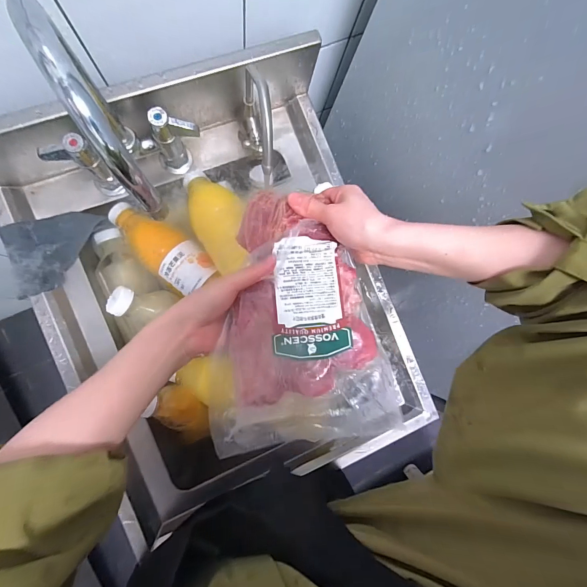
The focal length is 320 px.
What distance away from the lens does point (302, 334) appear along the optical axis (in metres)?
0.316

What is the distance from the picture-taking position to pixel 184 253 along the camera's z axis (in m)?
0.465

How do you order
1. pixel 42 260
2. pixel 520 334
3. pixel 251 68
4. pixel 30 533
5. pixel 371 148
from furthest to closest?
1. pixel 371 148
2. pixel 42 260
3. pixel 251 68
4. pixel 520 334
5. pixel 30 533

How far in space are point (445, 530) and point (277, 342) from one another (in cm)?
19.1

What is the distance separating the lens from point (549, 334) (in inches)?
9.33

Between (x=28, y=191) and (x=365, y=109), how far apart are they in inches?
21.06

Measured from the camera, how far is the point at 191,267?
1.503ft

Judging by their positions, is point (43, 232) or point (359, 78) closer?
point (43, 232)

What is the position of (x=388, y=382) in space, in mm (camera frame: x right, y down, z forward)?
(159, 148, 526)

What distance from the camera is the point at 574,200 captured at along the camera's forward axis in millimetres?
239

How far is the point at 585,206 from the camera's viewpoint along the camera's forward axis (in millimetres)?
231

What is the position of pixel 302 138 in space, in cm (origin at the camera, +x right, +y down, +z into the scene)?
(1.5, -25.7, 52.4)

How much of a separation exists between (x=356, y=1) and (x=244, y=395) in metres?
0.596

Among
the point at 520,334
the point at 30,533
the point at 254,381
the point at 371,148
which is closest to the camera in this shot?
the point at 30,533

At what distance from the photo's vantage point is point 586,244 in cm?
20.7

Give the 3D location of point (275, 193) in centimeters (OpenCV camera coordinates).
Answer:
(-2.0, -10.6, 33.7)

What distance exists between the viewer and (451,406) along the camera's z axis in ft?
0.900

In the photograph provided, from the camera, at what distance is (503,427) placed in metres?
0.223

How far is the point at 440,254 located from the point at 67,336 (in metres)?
0.495

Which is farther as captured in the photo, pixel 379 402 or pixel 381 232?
pixel 379 402

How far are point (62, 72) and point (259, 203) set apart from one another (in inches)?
7.06

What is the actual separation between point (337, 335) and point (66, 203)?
44.6 cm

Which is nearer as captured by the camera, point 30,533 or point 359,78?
point 30,533
